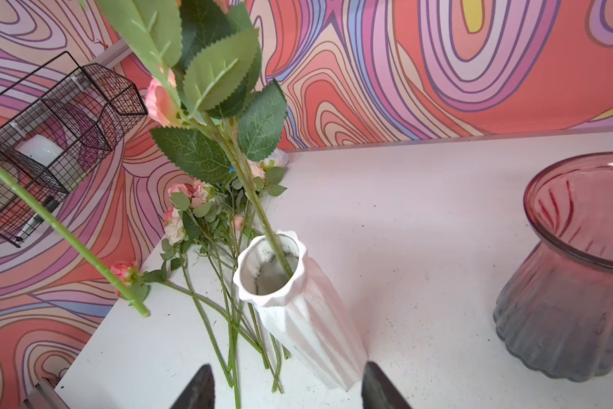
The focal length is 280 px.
In 3D, how far are the fingertips from the vase at [303, 314] (millimeters)? Format: JSON
Answer: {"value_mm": 152}
